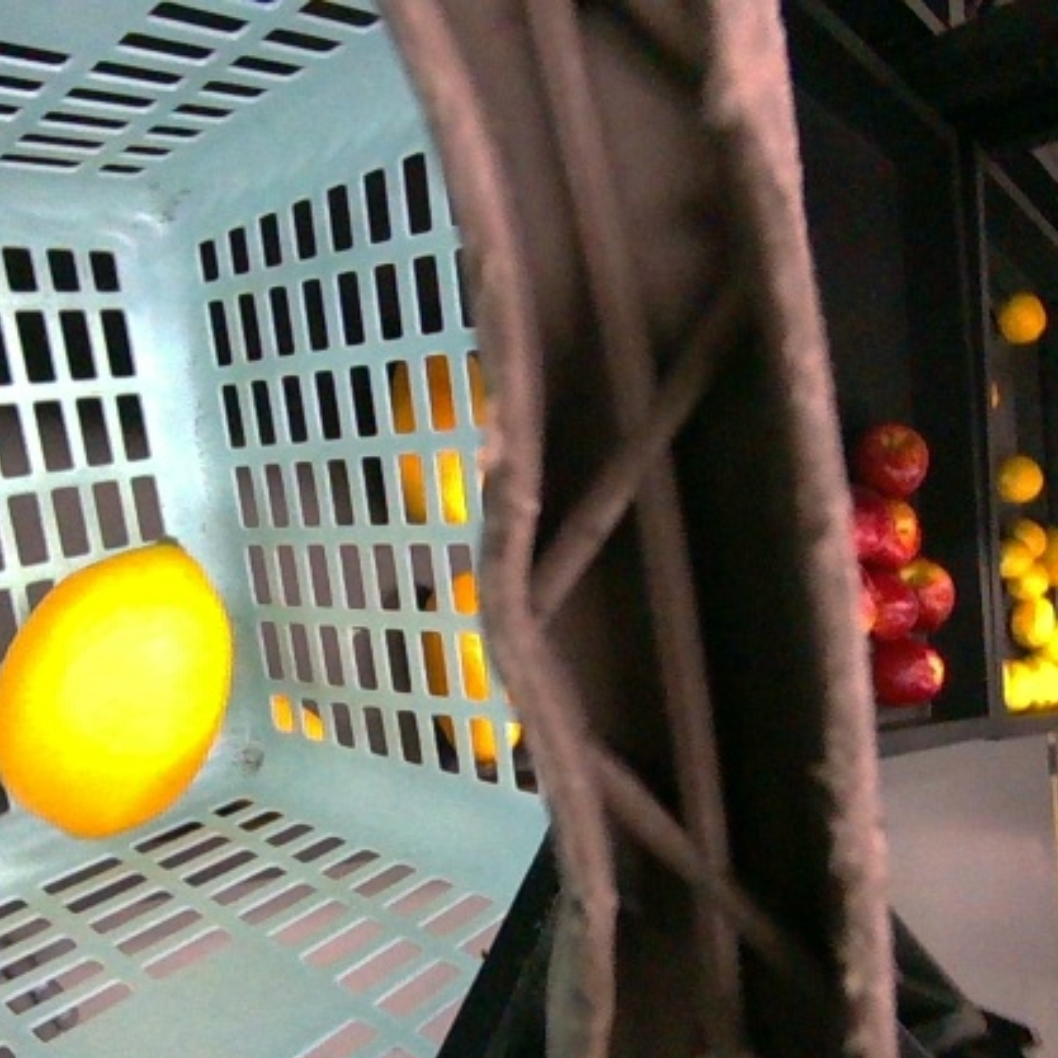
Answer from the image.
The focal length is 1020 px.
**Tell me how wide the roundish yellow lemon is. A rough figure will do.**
About 7 centimeters

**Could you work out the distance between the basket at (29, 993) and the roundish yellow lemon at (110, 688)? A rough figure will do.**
About 8 centimeters

